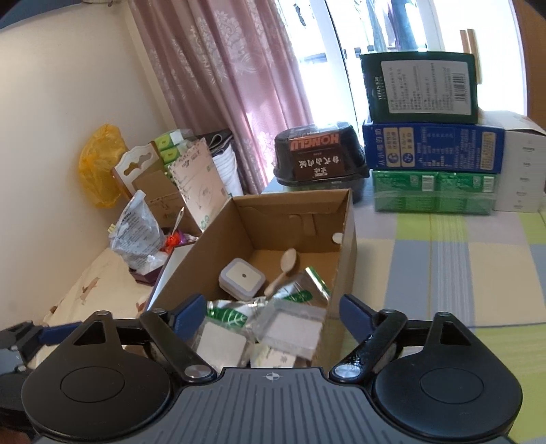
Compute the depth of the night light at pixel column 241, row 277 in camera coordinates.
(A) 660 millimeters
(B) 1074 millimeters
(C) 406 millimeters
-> (C) 406 millimeters
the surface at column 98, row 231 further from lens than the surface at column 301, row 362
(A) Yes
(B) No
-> (A) Yes
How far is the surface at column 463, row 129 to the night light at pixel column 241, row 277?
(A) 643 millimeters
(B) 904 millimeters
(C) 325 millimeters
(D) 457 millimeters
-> (D) 457 millimeters
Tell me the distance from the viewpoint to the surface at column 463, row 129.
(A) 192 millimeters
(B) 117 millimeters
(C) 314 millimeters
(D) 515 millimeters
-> (C) 314 millimeters
